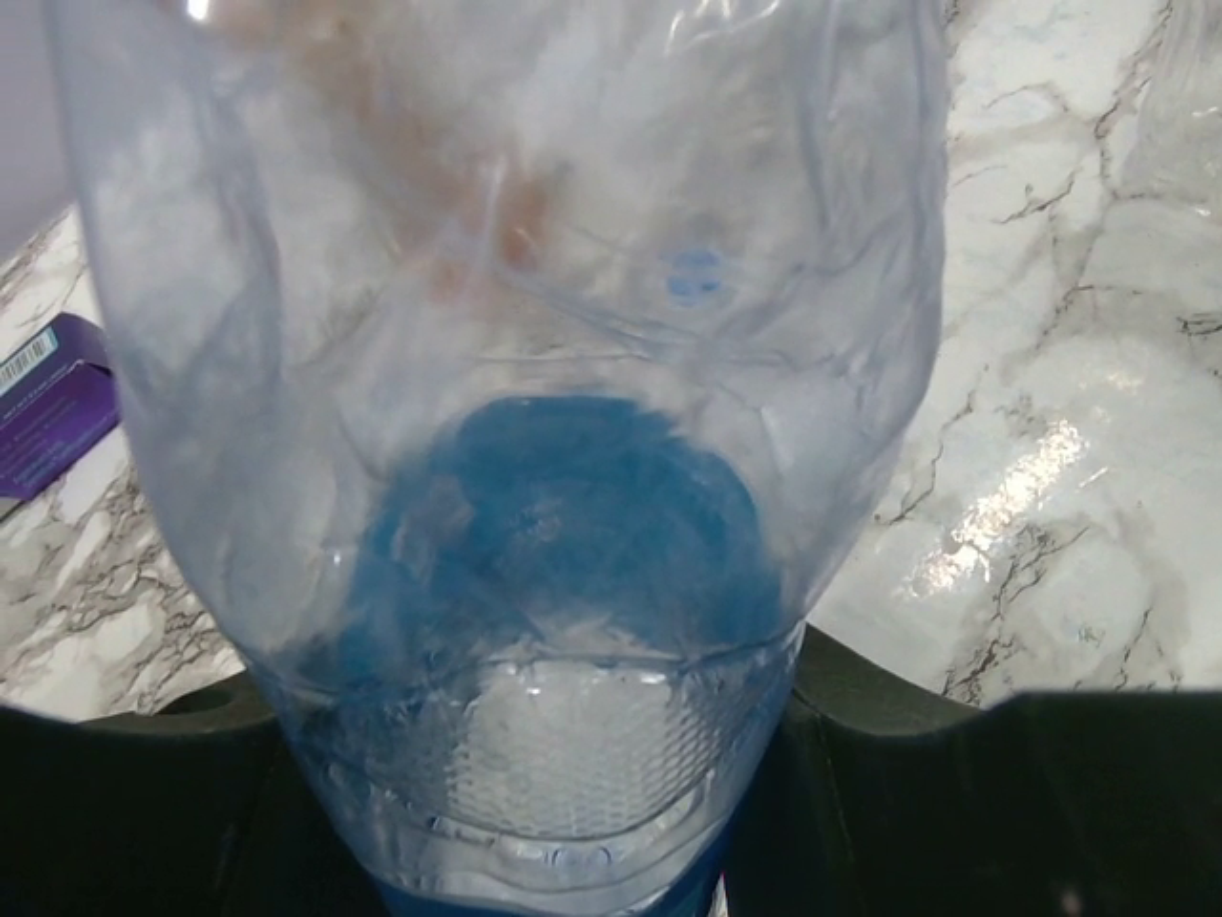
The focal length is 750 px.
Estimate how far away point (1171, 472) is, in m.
0.221
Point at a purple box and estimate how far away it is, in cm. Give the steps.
Pixel: (58, 390)
Edges: (59, 316), (59, 476)
Size in the image = 476 - 316 = 160 px
Real size: about 8.4 cm
Distance from the camera = focal length * real size / size in the image = 750 * 8.4 / 160 = 39.4 cm
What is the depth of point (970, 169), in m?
0.288
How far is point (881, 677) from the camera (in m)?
0.084
